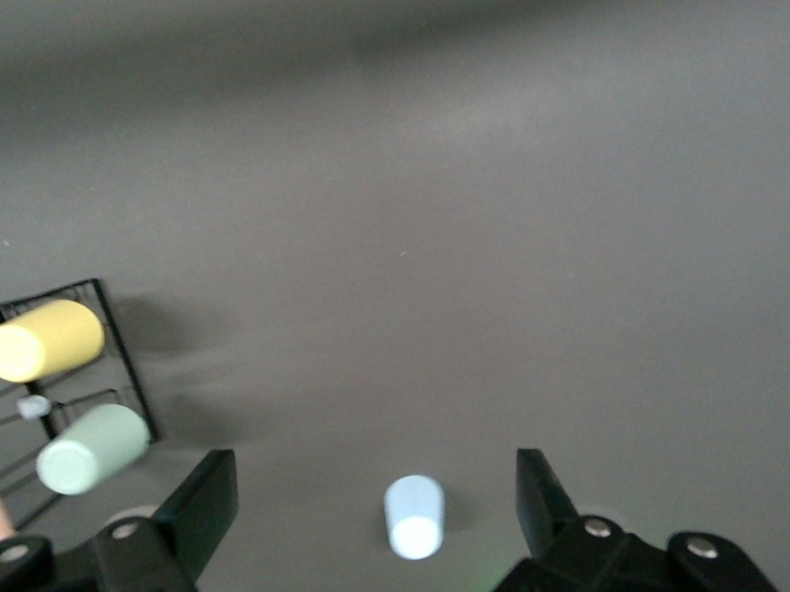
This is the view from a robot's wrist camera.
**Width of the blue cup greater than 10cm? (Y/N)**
N

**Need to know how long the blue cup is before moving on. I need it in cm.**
approx. 10.4cm

